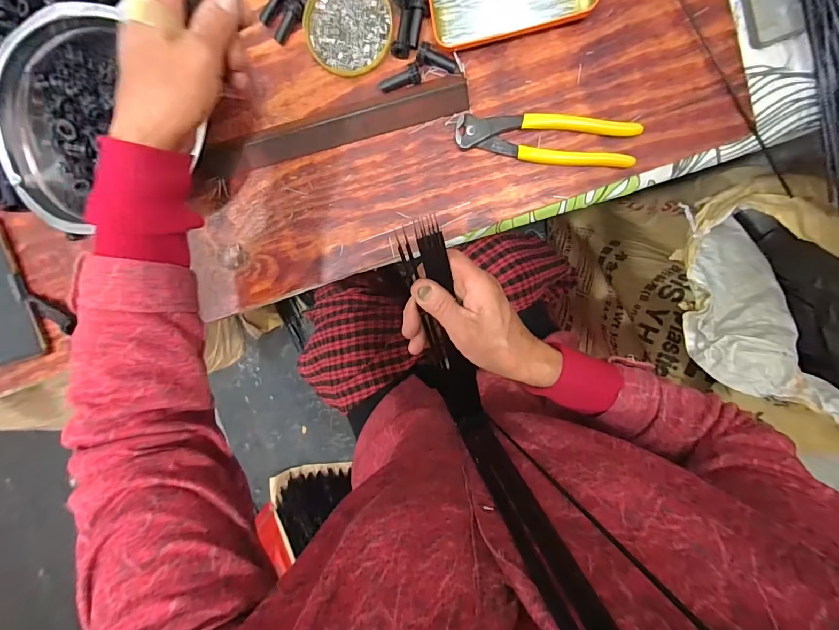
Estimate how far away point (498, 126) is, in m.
0.36
